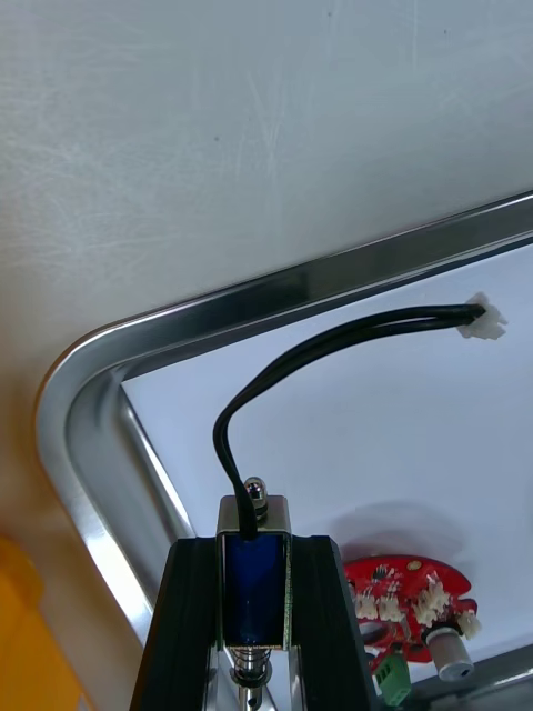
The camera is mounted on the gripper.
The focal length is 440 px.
From the viewpoint, the red circuit board near (415, 593) is farther than the metal tray near (101, 367) by approximately 6 cm.
In camera coordinates, pixel (230, 379) has a depth of 16 cm.
Between pixel (39, 37) and pixel (324, 441), the one lying at greater depth is pixel (324, 441).
Between pixel (30, 668) and pixel (423, 34), the greater distance from the camera belongs to pixel (30, 668).
Measured point to point, the red circuit board near (415, 593) and the metal tray near (101, 367) are 16 cm apart.
From the viewpoint of this photo, pixel (141, 430) is 16 cm away.
